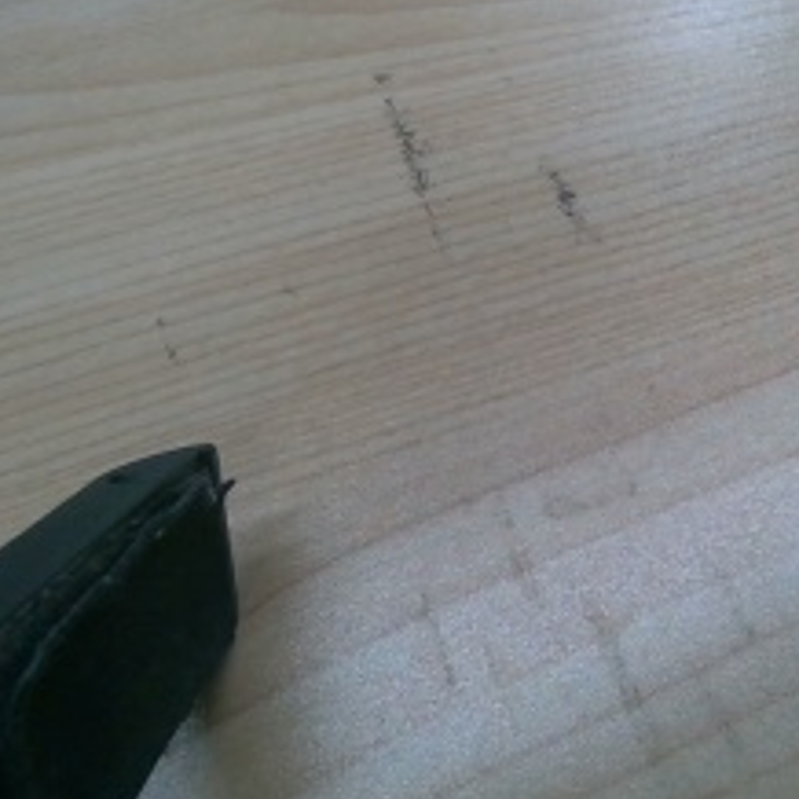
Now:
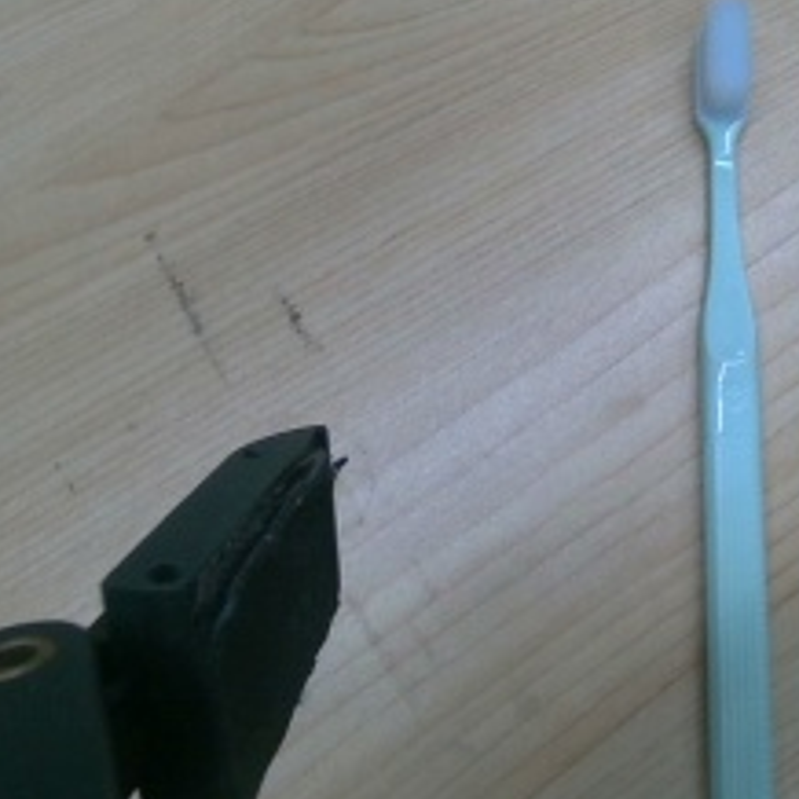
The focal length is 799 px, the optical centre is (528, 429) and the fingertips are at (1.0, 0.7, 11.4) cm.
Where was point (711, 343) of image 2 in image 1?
out of view
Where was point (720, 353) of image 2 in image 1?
out of view
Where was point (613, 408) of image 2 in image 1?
out of view
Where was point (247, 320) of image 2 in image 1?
[495, 189]
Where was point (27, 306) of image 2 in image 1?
[190, 125]
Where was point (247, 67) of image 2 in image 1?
out of view
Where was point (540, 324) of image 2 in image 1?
out of view
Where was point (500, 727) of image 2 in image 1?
out of view
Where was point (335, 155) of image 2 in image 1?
[649, 34]
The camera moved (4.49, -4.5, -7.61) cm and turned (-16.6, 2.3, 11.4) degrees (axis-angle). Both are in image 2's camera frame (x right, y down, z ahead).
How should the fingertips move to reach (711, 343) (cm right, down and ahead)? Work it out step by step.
Match in image 1: out of view, so can't triangulate
Depth by eye ≈ 17.6 cm
Right of the camera = (x - centre x) * depth / focal length = (711 - 528) * 17.6 / 799 = 4.0 cm
Down from the camera = (y - centre y) * depth / focal length = (343 - 429) * 17.6 / 799 = -1.9 cm
From the fingertips = (right, down, depth) - fingertips = (4.0, -1.9, 17.6) - (1.0, 0.7, 11.4) = (3.0, -2.6, 6.2) cm
Between the fingers? no
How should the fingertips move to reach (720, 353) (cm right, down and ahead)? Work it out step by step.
Match in image 1: out of view, so can't triangulate
Depth by eye ≈ 17.5 cm
Right of the camera = (x - centre x) * depth / focal length = (720 - 528) * 17.5 / 799 = 4.2 cm
Down from the camera = (y - centre y) * depth / focal length = (353 - 429) * 17.5 / 799 = -1.7 cm
From the fingertips = (right, down, depth) - fingertips = (4.2, -1.7, 17.5) - (1.0, 0.7, 11.4) = (3.2, -2.4, 6.1) cm
Between the fingers? no
